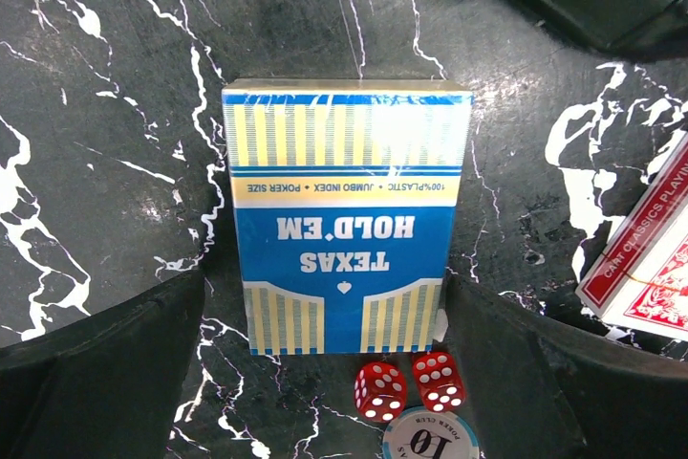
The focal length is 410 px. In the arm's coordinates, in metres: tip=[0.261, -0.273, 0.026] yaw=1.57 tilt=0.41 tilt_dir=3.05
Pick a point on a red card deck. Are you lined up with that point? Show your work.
Red card deck: pixel (659, 287)
Where the gripper would land: (323, 282)
Offset right in the image ≈ 0.117 m
Offset up in the image ≈ 0.003 m
Image right, in the arm's axes = (cos(yaw), sin(yaw)) = (cos(1.57), sin(1.57)) = (0.001, 1.000)
Image up, in the arm's axes = (-sin(yaw), cos(yaw)) = (-1.000, 0.001)
Move = offset right × image right + offset up × image up = 0.117 × (0.001, 1.000) + 0.003 × (-1.000, 0.001) = (-0.003, 0.117) m
Target = tip + move = (0.261, -0.273) + (-0.003, 0.117) = (0.258, -0.156) m
Length of the move = √((-0.003)² + 0.117²) = 0.117 m
Lined up (within 0.02 m)? 0.117 ≥ 0.02, so no
